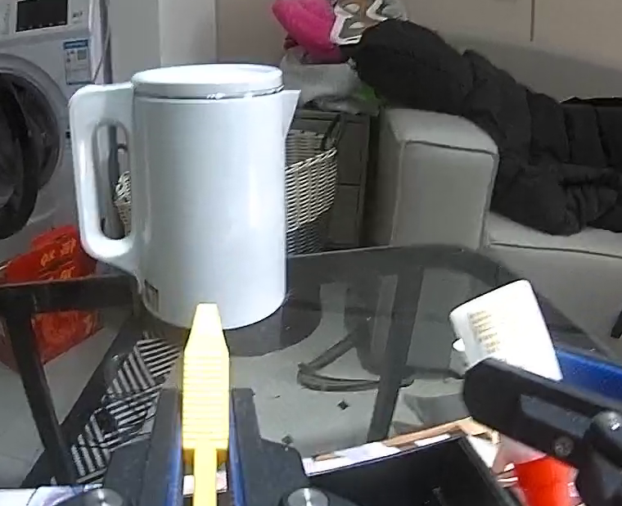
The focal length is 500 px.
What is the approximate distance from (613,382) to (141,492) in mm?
128

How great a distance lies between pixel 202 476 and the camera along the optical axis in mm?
95

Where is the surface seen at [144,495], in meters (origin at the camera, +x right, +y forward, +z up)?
(-0.028, 0.078, -0.043)

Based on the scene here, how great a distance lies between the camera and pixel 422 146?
2.797 ft

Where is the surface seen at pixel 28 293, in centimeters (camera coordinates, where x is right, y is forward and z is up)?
(-30.2, 48.0, -4.3)

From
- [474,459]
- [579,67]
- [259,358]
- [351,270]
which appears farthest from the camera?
[579,67]

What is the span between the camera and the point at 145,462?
88mm

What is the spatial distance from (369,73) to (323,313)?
778 millimetres

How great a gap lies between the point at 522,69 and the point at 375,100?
25.26 inches

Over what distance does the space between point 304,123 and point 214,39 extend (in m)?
0.509

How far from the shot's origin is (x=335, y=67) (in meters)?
1.215

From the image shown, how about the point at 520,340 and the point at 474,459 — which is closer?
the point at 520,340

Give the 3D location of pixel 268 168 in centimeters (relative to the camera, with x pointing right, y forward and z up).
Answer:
(-3.5, 42.5, 7.2)

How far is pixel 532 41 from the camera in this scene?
1.434 m

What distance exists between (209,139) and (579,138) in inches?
41.19

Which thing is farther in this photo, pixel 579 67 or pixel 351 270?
pixel 579 67

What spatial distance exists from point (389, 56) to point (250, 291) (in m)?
0.783

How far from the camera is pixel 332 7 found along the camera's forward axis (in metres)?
1.274

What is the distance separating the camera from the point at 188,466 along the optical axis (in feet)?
0.319

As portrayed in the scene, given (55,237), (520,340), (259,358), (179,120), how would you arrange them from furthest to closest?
(55,237)
(259,358)
(179,120)
(520,340)

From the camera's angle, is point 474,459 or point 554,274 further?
point 554,274

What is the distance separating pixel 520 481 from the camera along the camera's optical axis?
127mm

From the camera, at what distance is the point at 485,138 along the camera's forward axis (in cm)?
90.9
